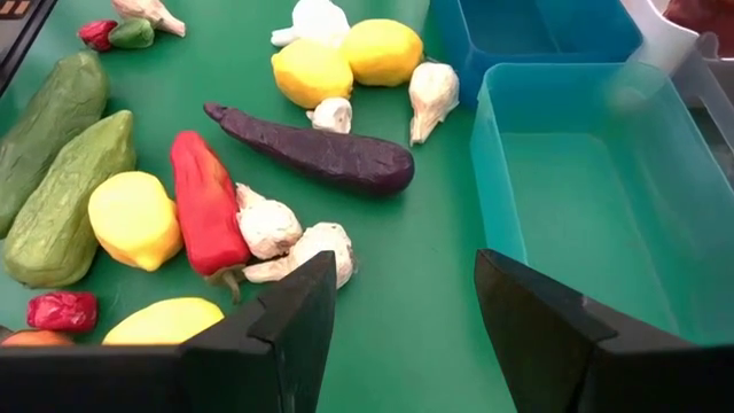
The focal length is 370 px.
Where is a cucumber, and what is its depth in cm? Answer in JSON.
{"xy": [49, 251], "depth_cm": 21.7}
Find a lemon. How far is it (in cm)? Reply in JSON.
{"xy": [312, 70], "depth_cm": 28.3}
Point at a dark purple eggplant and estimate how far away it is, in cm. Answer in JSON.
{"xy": [365, 164], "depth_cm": 25.2}
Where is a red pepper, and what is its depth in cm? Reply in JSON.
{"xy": [218, 251], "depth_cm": 22.4}
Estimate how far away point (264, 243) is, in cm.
22.7
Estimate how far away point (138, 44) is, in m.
0.345
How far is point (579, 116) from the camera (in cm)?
28.9
